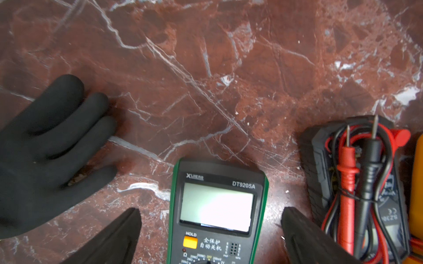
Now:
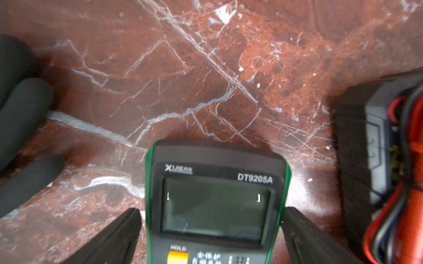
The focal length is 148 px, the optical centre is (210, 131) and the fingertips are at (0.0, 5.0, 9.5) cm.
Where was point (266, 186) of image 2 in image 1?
[251, 191]
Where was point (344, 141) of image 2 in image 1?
[306, 163]
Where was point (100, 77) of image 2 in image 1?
[145, 115]
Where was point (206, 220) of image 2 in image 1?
[211, 214]
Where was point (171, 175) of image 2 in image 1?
[189, 180]
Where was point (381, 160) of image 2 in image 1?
[324, 176]
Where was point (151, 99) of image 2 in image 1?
[177, 130]
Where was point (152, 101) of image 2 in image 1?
[178, 131]
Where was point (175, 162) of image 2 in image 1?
[193, 172]
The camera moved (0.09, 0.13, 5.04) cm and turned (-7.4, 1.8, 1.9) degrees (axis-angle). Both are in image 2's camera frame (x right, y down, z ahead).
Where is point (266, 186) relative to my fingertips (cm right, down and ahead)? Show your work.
Match in image 1: (251, 191)
Lens distortion: small
Corrected for the turn = (251, 191) rotated by (7.4, -1.8, -1.9) degrees = (246, 168)
Shift in x = 246 - 266 = -20 px
Pixels from centre = 246 - 210 = 36 px
Depth = (focal length * move right - pixels from centre * move ahead) / shift = (148 * 0.09 - 36 * 5.04) / (-20) = (13.32 - 181.44) / (-20) = -168.12 / (-20) = 8.4 cm
Right of the camera ~ 3.2 cm
Down from the camera ~ 2.9 cm
From the fingertips = (right, down, depth) - fingertips = (3.2, 2.9, 8.4) - (0.0, 5.0, 9.5) = (3.2, -2.1, -1.1) cm
Between the fingers? no
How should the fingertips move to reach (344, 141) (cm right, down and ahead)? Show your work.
Match in image 1: (306, 163)
Lens distortion: small
Corrected for the turn = (306, 163) rotated by (7.4, -1.8, -1.9) degrees = (299, 140)
Shift in x = 299 - 344 = -45 px
Pixels from centre = 299 - 210 = 89 px
Depth = (focal length * move right - pixels from centre * move ahead) / shift = (148 * 0.09 - 89 * 5.04) / (-45) = (13.32 - 448.56) / (-45) = -435.24 / (-45) = 9.7 cm
Right of the camera = (x - centre x) * depth / focal length = (344 - 210) * 9.7 / 148 = 8.8 cm
Down from the camera = (y - centre y) * depth / focal length = (141 - 131) * 9.7 / 148 = 0.7 cm
From the fingertips = (right, down, depth) - fingertips = (8.8, 0.7, 9.7) - (0.0, 5.0, 9.5) = (8.8, -4.3, 0.2) cm
Between the fingers? no
